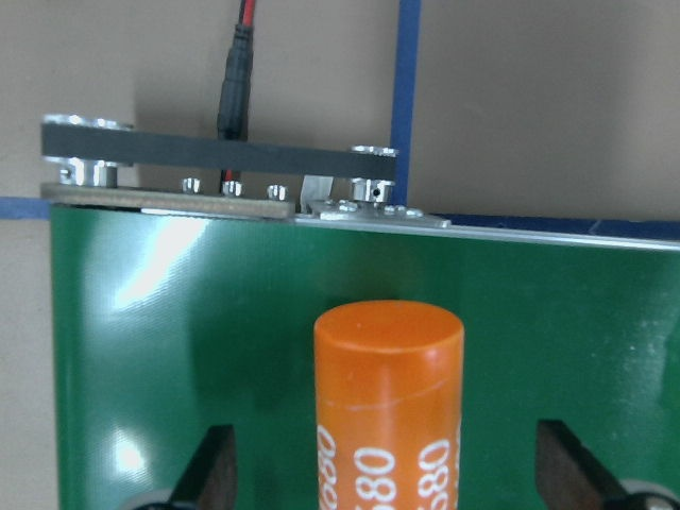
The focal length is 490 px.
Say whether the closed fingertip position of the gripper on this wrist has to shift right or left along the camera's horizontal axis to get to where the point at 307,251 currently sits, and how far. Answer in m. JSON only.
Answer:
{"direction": "left", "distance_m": 0.024}

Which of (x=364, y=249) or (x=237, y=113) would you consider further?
(x=237, y=113)

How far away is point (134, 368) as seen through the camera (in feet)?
0.544

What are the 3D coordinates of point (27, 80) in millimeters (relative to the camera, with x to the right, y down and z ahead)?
(-135, -76, 210)

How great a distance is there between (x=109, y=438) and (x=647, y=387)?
0.202 m

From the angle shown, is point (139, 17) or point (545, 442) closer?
point (545, 442)

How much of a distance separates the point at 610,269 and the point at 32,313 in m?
0.249

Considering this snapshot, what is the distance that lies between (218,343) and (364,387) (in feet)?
0.198

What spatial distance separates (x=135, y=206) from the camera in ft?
0.512

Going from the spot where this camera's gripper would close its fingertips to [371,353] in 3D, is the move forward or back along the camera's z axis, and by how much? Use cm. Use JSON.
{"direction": "back", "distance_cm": 3.0}

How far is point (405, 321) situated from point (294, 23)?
14.7 cm

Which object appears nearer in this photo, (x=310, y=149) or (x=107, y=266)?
(x=107, y=266)

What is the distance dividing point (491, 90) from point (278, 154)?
0.391 ft

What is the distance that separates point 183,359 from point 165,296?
23 mm

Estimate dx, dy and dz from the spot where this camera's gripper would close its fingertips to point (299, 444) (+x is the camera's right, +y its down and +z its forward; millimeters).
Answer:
(-28, 11, 18)

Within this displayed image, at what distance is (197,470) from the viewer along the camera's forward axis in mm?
120

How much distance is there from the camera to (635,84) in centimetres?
24.5

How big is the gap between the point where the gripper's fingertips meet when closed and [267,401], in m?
0.042

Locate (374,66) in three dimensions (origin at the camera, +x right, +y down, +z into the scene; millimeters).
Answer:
(15, -88, 227)

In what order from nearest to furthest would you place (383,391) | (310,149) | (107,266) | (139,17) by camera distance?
(383,391)
(107,266)
(310,149)
(139,17)

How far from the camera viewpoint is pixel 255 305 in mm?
167

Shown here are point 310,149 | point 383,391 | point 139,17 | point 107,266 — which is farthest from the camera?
point 139,17

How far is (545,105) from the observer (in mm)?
241

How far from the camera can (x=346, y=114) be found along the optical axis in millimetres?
229

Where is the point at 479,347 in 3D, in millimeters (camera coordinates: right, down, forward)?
(50, 33, 181)

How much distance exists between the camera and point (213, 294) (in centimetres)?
16.5

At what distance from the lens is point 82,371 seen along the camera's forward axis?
0.164 m
